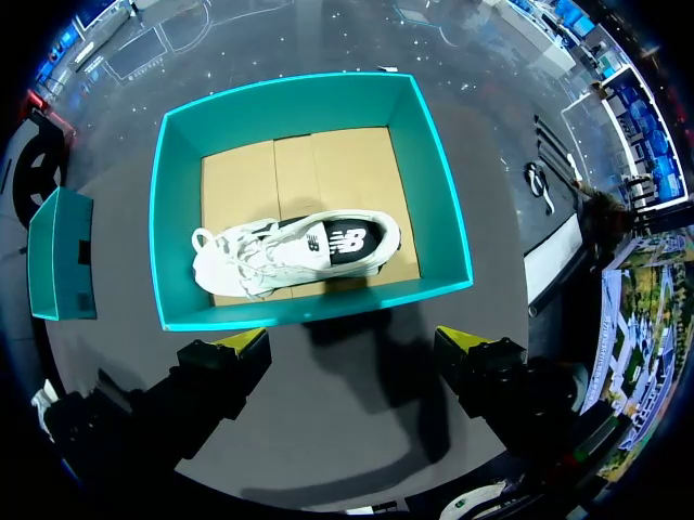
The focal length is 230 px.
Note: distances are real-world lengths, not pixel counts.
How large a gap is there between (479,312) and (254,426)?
48.5 centimetres

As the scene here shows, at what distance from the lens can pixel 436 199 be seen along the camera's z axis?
0.282 metres

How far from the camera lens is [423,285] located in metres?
0.270

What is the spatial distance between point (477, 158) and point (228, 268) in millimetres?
509

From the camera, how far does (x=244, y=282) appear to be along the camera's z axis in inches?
10.32

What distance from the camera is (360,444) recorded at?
329 millimetres

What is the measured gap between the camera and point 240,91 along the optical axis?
22.8 centimetres

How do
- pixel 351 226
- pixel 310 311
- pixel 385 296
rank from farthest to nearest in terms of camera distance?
pixel 351 226
pixel 385 296
pixel 310 311

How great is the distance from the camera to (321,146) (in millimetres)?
369

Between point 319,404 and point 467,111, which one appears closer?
point 319,404

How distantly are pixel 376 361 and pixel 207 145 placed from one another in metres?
0.471

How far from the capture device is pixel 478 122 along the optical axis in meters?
0.435

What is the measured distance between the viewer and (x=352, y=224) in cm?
30.9

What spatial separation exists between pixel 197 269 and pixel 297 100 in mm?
280

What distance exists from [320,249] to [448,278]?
0.167 metres

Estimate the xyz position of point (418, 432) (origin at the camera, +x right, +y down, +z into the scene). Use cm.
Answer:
(13.4, 37.4, 34.4)

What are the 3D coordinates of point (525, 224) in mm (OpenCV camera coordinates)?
(1243, -179, 1305)

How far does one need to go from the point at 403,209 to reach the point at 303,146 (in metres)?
0.205

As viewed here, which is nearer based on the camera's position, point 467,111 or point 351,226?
point 351,226

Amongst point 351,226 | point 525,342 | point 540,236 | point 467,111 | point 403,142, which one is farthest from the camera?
point 540,236

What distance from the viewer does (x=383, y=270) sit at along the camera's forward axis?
0.364 meters

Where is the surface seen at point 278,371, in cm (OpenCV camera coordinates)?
(-12.2, 20.1, 32.9)

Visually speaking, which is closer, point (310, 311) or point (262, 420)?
point (310, 311)
